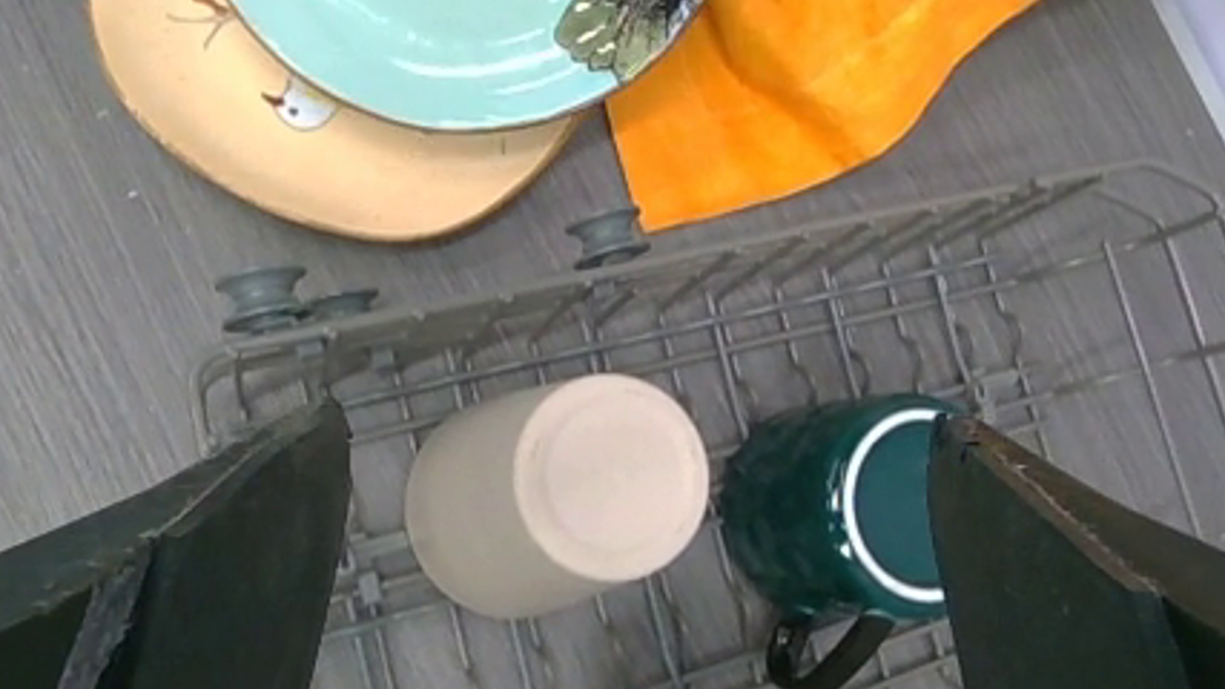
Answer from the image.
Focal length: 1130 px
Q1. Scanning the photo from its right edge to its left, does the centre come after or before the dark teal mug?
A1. After

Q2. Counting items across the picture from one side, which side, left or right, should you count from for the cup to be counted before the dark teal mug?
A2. Left

